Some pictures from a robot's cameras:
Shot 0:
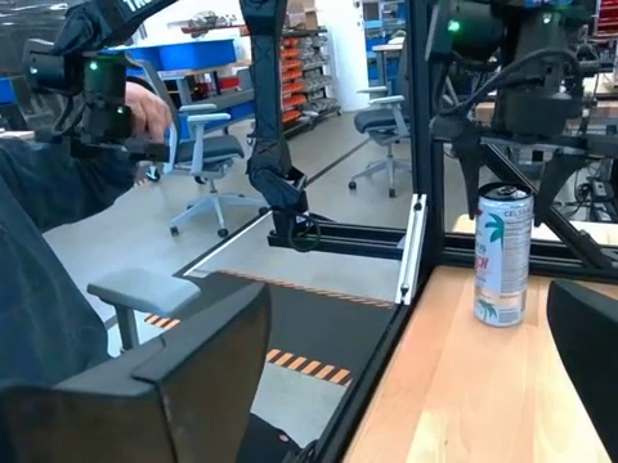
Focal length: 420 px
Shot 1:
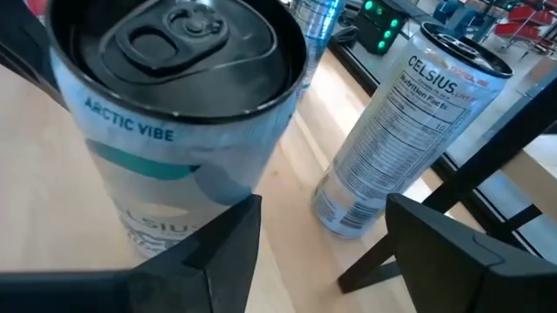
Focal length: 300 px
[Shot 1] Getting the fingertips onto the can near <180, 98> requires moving 4 cm left, 4 cm up and 2 cm back.
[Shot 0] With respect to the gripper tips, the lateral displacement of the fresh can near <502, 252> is 13 cm right.
